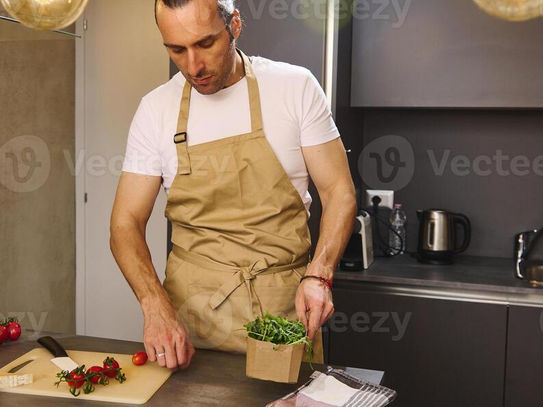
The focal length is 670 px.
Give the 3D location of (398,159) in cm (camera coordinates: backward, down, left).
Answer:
(-340, -22, -64)

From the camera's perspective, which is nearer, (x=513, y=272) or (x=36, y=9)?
(x=36, y=9)

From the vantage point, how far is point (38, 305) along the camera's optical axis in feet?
12.4

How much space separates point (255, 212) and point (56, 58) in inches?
94.3

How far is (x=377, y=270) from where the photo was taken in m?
2.90

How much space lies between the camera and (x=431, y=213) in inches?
121

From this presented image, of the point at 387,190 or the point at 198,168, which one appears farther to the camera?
the point at 387,190

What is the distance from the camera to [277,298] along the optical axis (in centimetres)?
187

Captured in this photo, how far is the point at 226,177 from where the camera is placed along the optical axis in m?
1.89

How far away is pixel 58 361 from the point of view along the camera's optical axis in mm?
1539

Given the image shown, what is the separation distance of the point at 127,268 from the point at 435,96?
5.66 feet

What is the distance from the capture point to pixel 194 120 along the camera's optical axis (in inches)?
76.9

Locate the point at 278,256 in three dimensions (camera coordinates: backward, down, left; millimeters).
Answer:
(-1894, 147, -19)

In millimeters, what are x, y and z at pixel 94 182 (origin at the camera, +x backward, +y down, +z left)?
(-4051, -130, 1079)

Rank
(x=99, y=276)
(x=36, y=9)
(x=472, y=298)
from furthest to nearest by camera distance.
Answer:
1. (x=99, y=276)
2. (x=472, y=298)
3. (x=36, y=9)

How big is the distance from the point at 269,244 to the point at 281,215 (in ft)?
0.31

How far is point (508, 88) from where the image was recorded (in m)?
2.88

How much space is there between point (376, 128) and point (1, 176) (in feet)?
6.37

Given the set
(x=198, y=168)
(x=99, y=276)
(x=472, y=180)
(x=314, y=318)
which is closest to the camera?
(x=314, y=318)

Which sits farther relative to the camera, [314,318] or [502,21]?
[502,21]

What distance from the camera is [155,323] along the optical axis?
160cm

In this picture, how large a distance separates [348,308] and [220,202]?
111cm

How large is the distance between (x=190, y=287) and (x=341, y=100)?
4.44 feet
